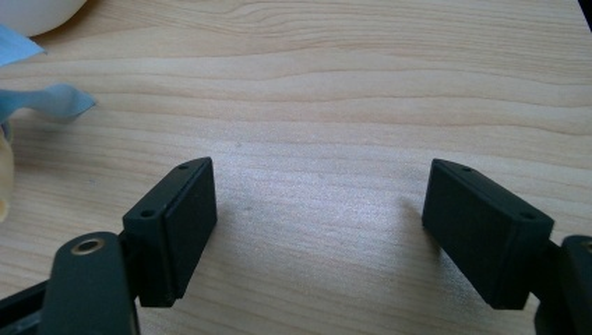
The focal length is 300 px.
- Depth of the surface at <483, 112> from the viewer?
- 13cm.
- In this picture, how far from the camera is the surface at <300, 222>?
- 10cm.
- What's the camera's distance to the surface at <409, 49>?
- 14cm.
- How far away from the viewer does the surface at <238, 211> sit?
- 11cm.
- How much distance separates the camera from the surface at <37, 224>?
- 10cm.
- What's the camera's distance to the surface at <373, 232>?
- 10cm.
